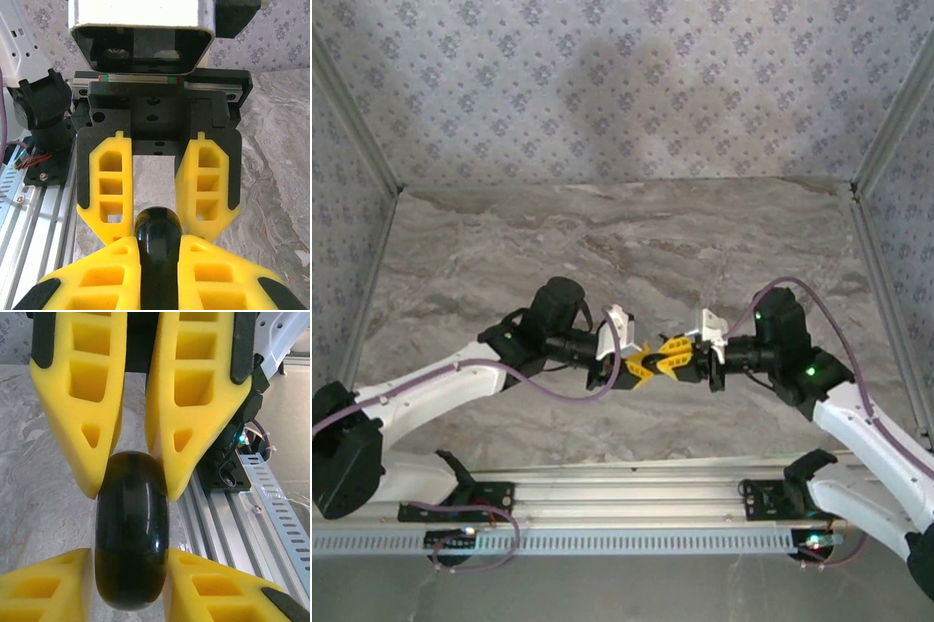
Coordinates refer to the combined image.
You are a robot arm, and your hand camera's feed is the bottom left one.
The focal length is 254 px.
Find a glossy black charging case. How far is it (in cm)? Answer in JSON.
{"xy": [131, 532], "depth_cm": 6.2}
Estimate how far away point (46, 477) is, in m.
0.349
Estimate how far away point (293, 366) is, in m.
0.631
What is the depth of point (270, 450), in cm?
41.8
